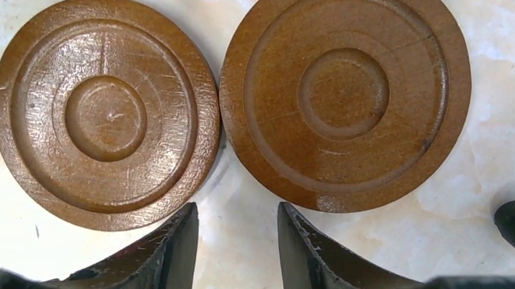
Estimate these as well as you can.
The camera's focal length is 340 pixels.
**Question:** Please find the distance between the dark brown coaster at (346, 89) and the gripper's fingertips. In cm, please.
**Answer:** 7.3

